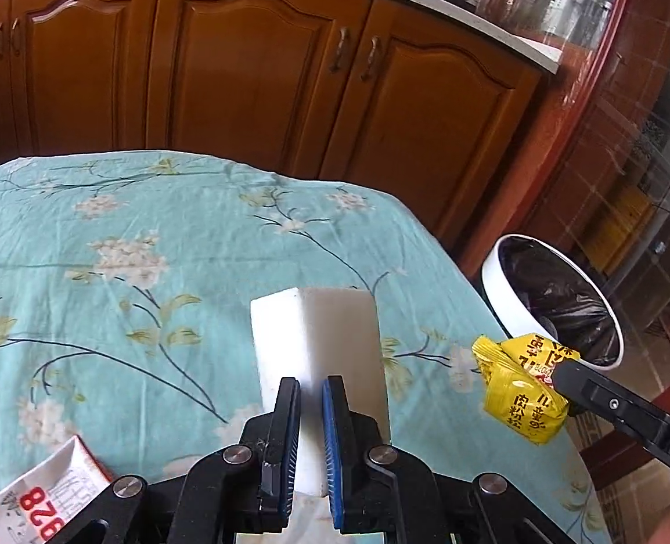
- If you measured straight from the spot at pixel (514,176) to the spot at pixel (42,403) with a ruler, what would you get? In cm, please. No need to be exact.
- approximately 105 centimeters
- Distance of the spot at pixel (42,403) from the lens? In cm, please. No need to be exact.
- approximately 14 centimeters
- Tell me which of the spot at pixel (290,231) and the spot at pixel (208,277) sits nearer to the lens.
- the spot at pixel (208,277)
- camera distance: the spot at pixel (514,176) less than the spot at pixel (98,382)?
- no
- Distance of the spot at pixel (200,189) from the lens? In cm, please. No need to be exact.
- approximately 34 centimeters
